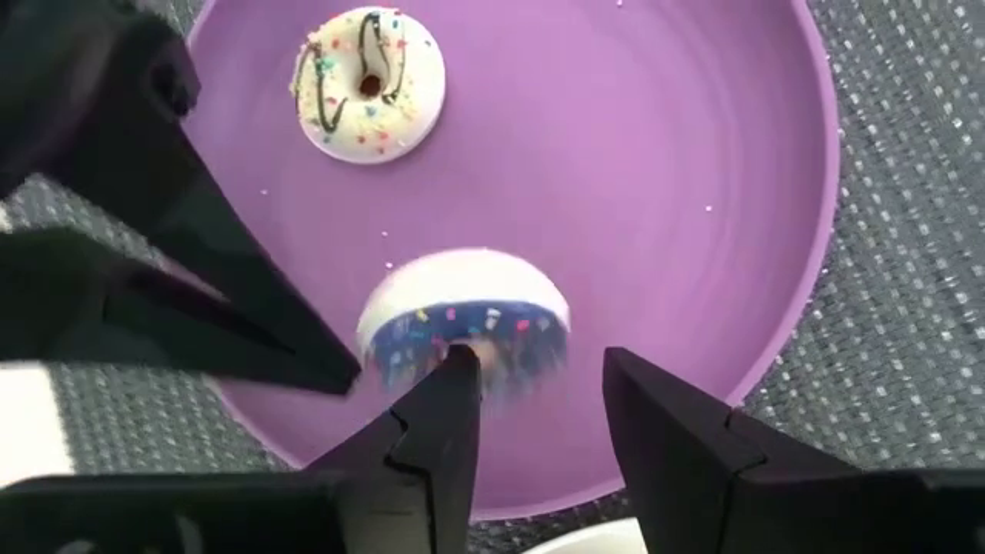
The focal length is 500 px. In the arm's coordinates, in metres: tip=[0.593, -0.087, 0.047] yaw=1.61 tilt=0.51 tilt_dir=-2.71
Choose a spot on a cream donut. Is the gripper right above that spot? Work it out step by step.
Cream donut: at (367, 85)
Going straight down, the gripper lands at: (541, 365)
Gap right in the image: about -0.056 m
Gap up in the image: about 0.082 m
Image right, in the arm's axes = (cos(yaw), sin(yaw)) = (cos(1.61), sin(1.61)) = (-0.039, 0.999)
Image up, in the arm's axes = (-sin(yaw), cos(yaw)) = (-0.999, -0.039)
Move = gap right * image right + gap up * image up = -0.056 * (-0.039, 0.999) + 0.082 * (-0.999, -0.039) = (-0.080, -0.059) m
New position = tip + move = (0.593, -0.087) + (-0.080, -0.059) = (0.513, -0.146) m
Length of the move = sqrt((-0.080)^2 + (-0.059)^2) = 0.099 m
Lined up (within 0.02 m)? 0.099 >= 0.02, so no
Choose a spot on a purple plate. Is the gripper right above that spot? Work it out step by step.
Purple plate: at (624, 160)
Going straight down, the gripper lands at: (541, 365)
Gap right in the image: about 0.020 m
Gap up in the image: about 0.058 m
Image right, in the arm's axes = (cos(yaw), sin(yaw)) = (cos(1.61), sin(1.61)) = (-0.039, 0.999)
Image up, in the arm's axes = (-sin(yaw), cos(yaw)) = (-0.999, -0.039)
Move = gap right * image right + gap up * image up = 0.020 * (-0.039, 0.999) + 0.058 * (-0.999, -0.039) = (-0.059, 0.018) m
New position = tip + move = (0.593, -0.087) + (-0.059, 0.018) = (0.534, -0.069) m
Length of the move = sqrt((-0.059)^2 + 0.018^2) = 0.062 m
Lined up (within 0.02 m)? 0.062 >= 0.02, so no
